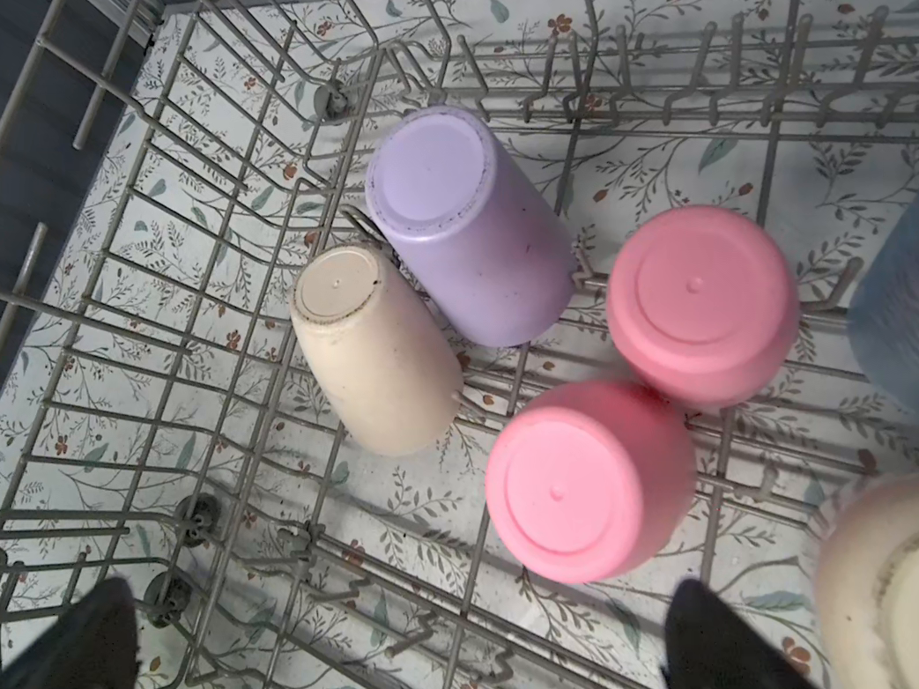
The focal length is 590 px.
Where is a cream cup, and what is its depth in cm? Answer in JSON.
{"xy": [373, 361], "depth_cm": 28.7}
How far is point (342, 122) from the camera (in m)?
0.502
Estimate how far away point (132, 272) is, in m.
0.598
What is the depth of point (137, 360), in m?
0.553
